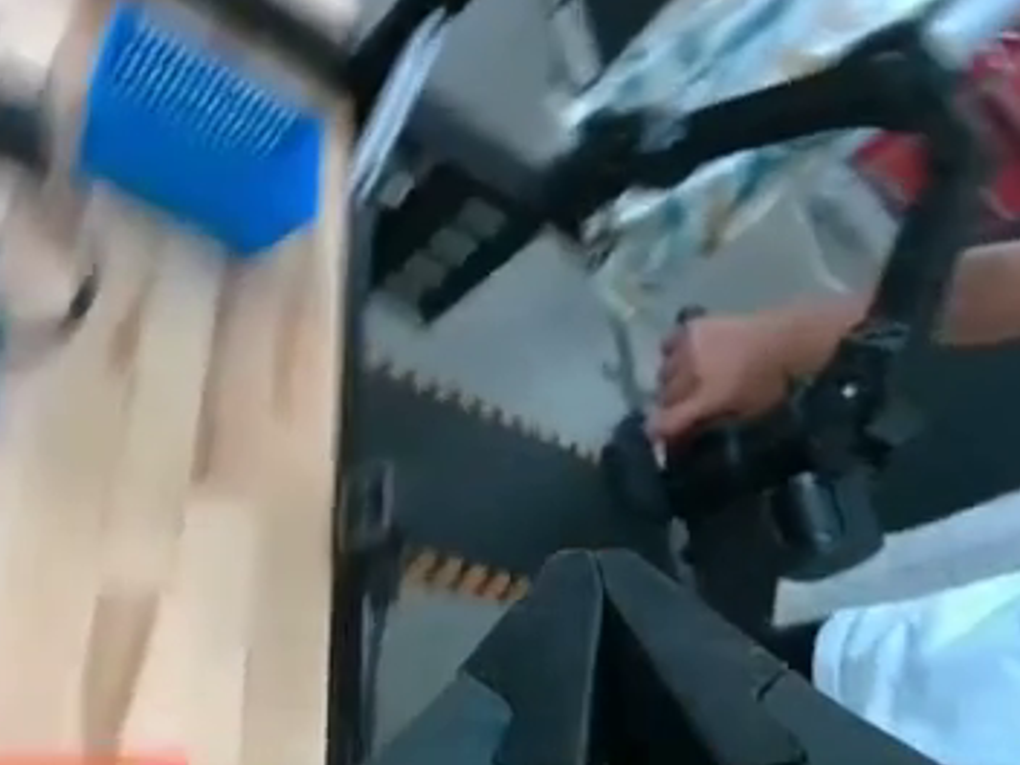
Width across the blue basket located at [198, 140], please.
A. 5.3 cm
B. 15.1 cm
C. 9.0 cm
B
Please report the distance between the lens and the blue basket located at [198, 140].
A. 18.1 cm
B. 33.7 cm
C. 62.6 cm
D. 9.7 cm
C
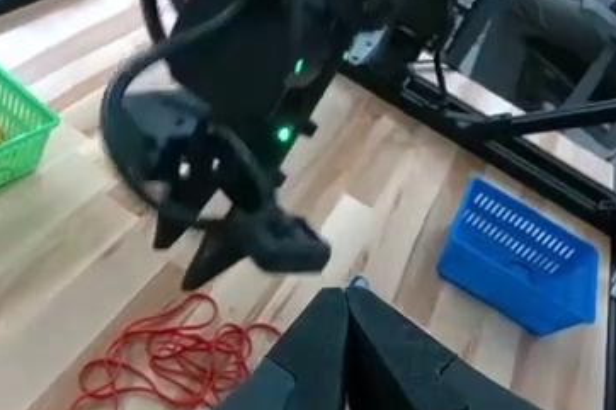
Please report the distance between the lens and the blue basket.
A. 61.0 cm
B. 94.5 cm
A
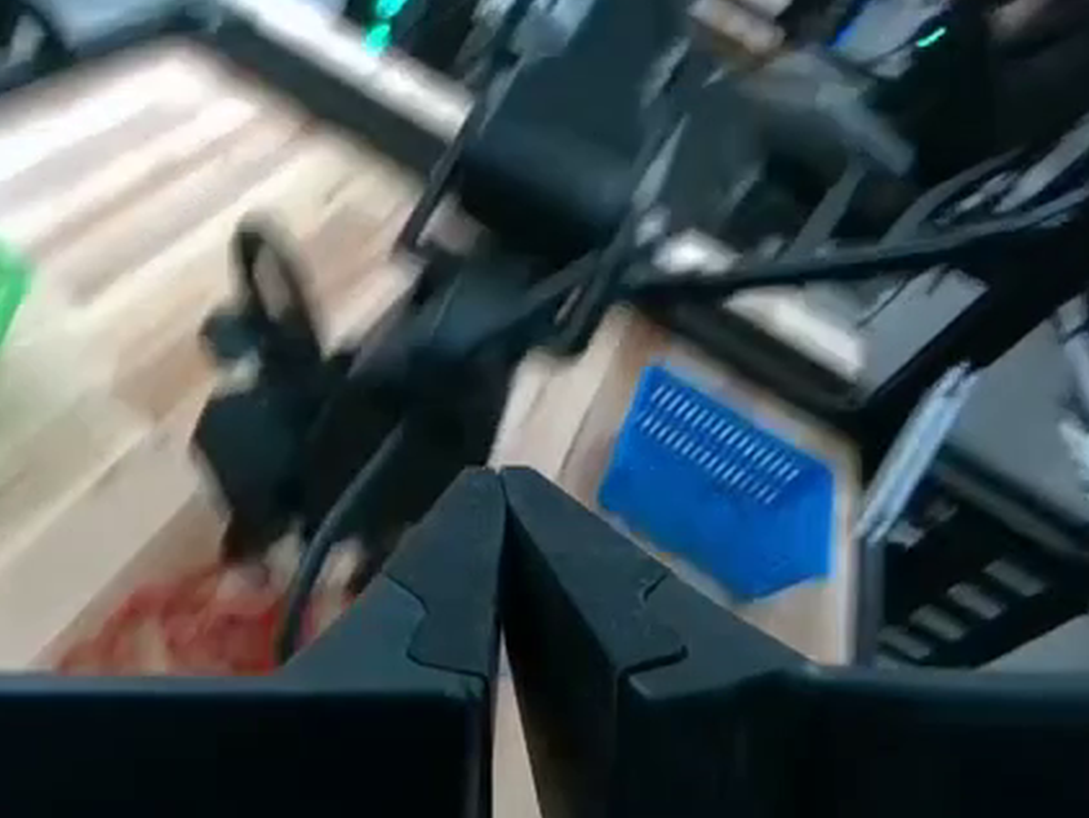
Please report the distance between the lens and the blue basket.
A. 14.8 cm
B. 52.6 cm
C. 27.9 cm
B
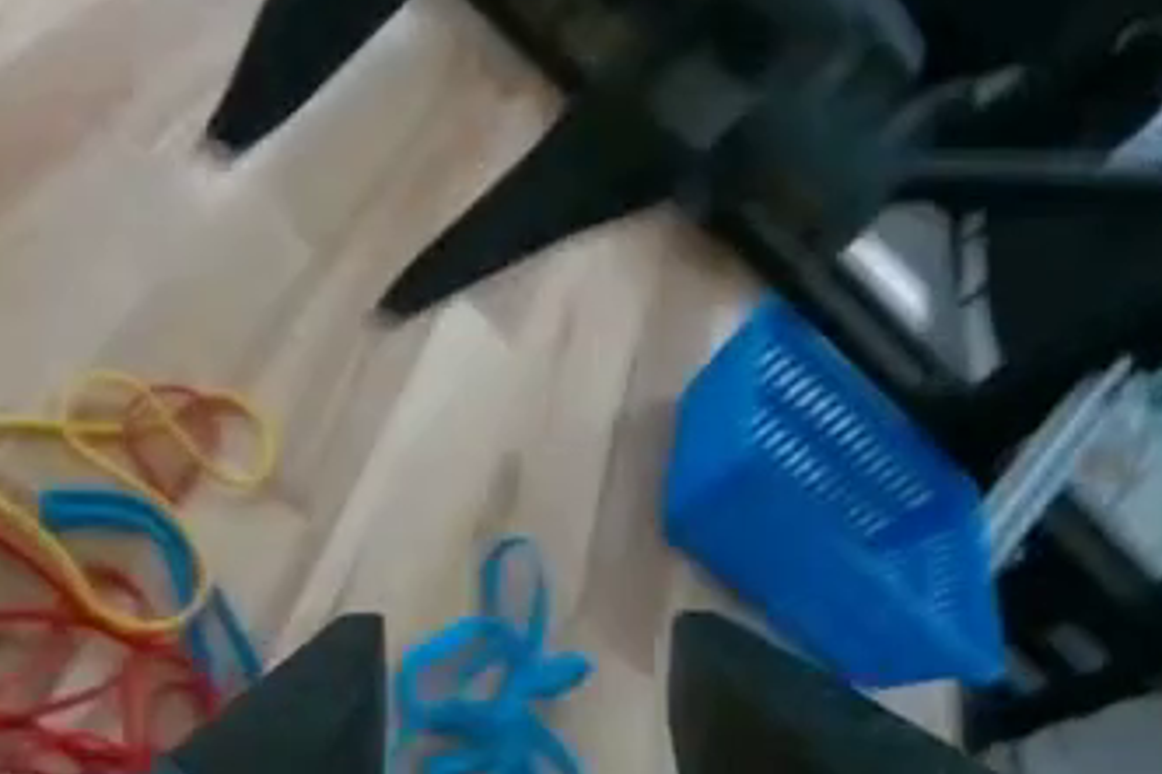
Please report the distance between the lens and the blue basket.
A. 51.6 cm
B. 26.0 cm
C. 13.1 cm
A
